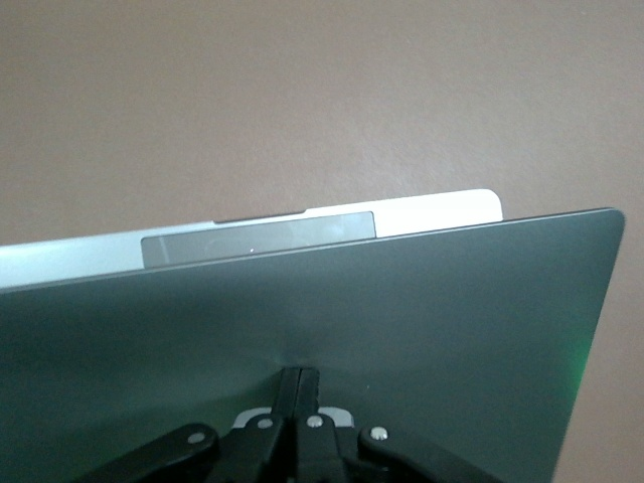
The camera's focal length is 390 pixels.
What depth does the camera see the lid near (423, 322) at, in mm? 171 mm or so.
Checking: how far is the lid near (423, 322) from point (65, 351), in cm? Just about 15.0 cm.
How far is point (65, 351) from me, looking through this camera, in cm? 15.8 cm, roughly.
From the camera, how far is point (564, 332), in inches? Maybe 7.1 in.
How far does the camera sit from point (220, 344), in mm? Approximately 163 mm.
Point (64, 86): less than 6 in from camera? no
